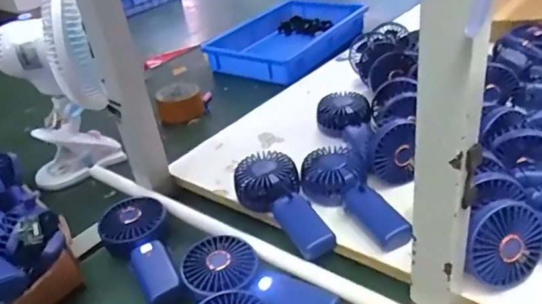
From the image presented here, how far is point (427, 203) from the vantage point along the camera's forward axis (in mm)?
428

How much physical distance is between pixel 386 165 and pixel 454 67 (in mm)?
311

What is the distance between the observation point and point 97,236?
0.648m

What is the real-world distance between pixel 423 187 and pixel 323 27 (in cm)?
86.7

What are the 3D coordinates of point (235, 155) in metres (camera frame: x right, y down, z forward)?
(-0.054, 0.006, 0.776)

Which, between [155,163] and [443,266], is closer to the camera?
[443,266]

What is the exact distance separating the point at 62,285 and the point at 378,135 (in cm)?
42.5

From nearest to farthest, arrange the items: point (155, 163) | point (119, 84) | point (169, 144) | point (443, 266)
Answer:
point (443, 266) < point (119, 84) < point (155, 163) < point (169, 144)

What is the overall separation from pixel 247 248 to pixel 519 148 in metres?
0.345

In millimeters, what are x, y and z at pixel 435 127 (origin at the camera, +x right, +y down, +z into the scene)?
(125, -19, 378)

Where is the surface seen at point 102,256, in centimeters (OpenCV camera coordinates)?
(-22.0, 13.7, 66.4)

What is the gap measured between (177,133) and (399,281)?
22.32 inches

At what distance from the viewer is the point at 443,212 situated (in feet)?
1.382

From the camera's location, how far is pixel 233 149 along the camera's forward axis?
0.789 metres

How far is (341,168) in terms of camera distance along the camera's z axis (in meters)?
0.640

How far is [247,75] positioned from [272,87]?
0.063 metres

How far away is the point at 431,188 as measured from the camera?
417 mm

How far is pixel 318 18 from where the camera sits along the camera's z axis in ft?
4.197

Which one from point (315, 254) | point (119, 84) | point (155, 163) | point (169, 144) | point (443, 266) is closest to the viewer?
point (443, 266)

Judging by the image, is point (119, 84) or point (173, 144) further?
point (173, 144)

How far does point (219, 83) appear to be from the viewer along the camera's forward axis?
3.632 feet

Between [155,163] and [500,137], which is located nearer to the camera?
[500,137]

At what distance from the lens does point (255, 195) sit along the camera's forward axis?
0.638 metres
